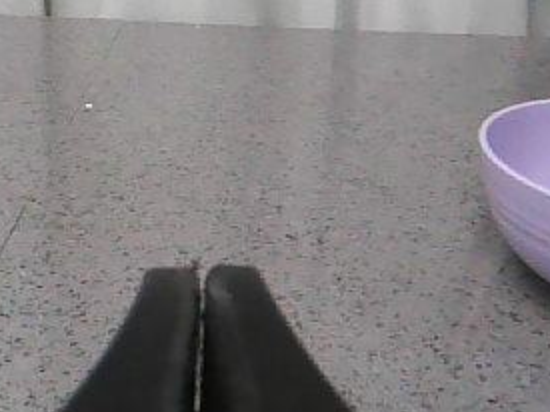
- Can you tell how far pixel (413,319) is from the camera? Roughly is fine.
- About 39 centimetres
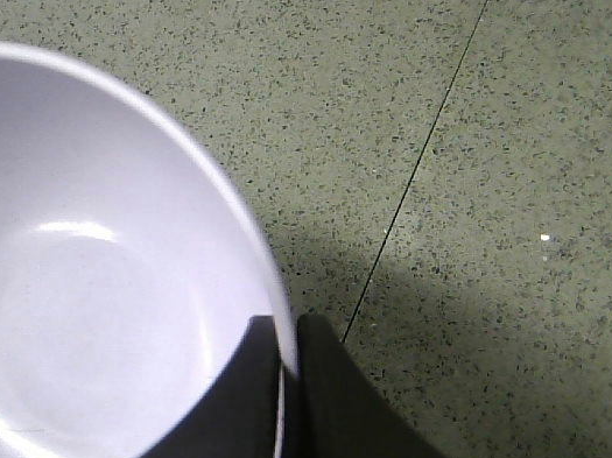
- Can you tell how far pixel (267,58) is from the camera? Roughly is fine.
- About 35 centimetres
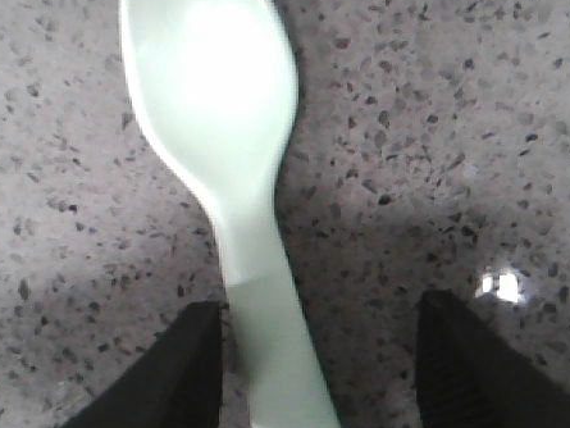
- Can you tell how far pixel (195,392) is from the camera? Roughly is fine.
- About 10 centimetres
